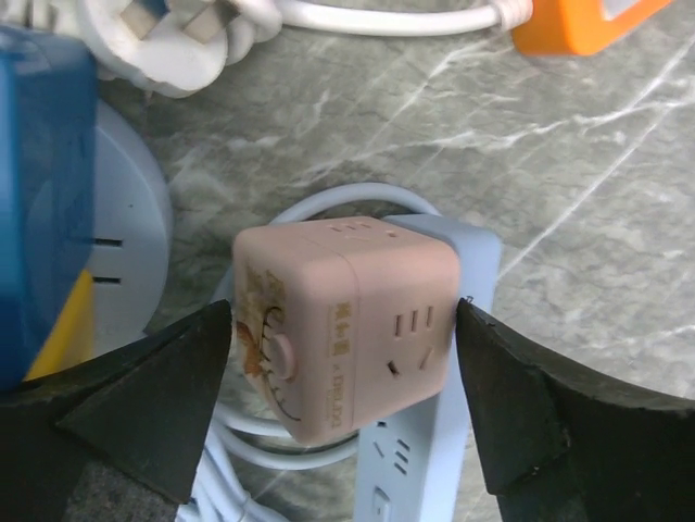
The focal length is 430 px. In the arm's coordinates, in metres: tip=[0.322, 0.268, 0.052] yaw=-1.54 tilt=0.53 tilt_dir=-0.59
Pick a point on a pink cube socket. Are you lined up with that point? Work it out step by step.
Pink cube socket: pixel (342, 326)
Spot straight below the gripper: (340, 311)
Offset right in the picture ≈ -0.009 m
Offset up in the picture ≈ 0.016 m (as if seen from straight overhead; perspective puts the point's pixel below the landing spot)
Picture right, in the arm's axes = (cos(yaw), sin(yaw)) = (cos(-1.54), sin(-1.54)) = (0.031, -1.000)
Picture up, in the arm's axes = (-sin(yaw), cos(yaw)) = (1.000, 0.031)
Move = offset right * picture right + offset up * picture up = -0.009 * (0.031, -1.000) + 0.016 * (1.000, 0.031) = (0.016, 0.009) m
Target = tip + move = (0.322, 0.268) + (0.016, 0.009) = (0.338, 0.277) m
Length of the move = sqrt(0.016^2 + 0.009^2) = 0.018 m
Lined up (within 0.02 m)? 0.018 < 0.02, so yes
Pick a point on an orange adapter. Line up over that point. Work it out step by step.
Orange adapter: pixel (576, 27)
Spot straight below the gripper: (340, 311)
Offset right in the picture ≈ 0.089 m
Offset up in the picture ≈ 0.089 m
Picture right, in the arm's axes = (cos(yaw), sin(yaw)) = (cos(-1.54), sin(-1.54)) = (0.031, -1.000)
Picture up, in the arm's axes = (-sin(yaw), cos(yaw)) = (1.000, 0.031)
Move = offset right * picture right + offset up * picture up = 0.089 * (0.031, -1.000) + 0.089 * (1.000, 0.031) = (0.092, -0.086) m
Target = tip + move = (0.322, 0.268) + (0.092, -0.086) = (0.414, 0.182) m
Length of the move = sqrt(0.092^2 + (-0.086)^2) = 0.126 m
Lined up already (within 0.02 m)? 0.126 >= 0.02, so no
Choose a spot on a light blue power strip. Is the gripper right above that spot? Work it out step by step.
Light blue power strip: pixel (434, 479)
Spot straight below the gripper: (340, 311)
Offset right in the picture ≈ 0.033 m
Offset up in the picture ≈ -0.075 m
Picture right, in the arm's axes = (cos(yaw), sin(yaw)) = (cos(-1.54), sin(-1.54)) = (0.031, -1.000)
Picture up, in the arm's axes = (-sin(yaw), cos(yaw)) = (1.000, 0.031)
Move = offset right * picture right + offset up * picture up = 0.033 * (0.031, -1.000) + (-0.075) * (1.000, 0.031) = (-0.074, -0.035) m
Target = tip + move = (0.322, 0.268) + (-0.074, -0.035) = (0.248, 0.233) m
Length of the move = sqrt((-0.074)^2 + (-0.035)^2) = 0.082 m
Lined up (within 0.02 m)? 0.082 >= 0.02, so no
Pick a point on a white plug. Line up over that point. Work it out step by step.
White plug: pixel (179, 38)
Spot straight below the gripper: (340, 311)
Offset right in the picture ≈ -0.038 m
Offset up in the picture ≈ 0.085 m
Picture right, in the arm's axes = (cos(yaw), sin(yaw)) = (cos(-1.54), sin(-1.54)) = (0.031, -1.000)
Picture up, in the arm's axes = (-sin(yaw), cos(yaw)) = (1.000, 0.031)
Move = offset right * picture right + offset up * picture up = -0.038 * (0.031, -1.000) + 0.085 * (1.000, 0.031) = (0.084, 0.041) m
Target = tip + move = (0.322, 0.268) + (0.084, 0.041) = (0.406, 0.309) m
Length of the move = sqrt(0.084^2 + 0.041^2) = 0.093 m
Lined up already (within 0.02 m)? 0.093 >= 0.02, so no
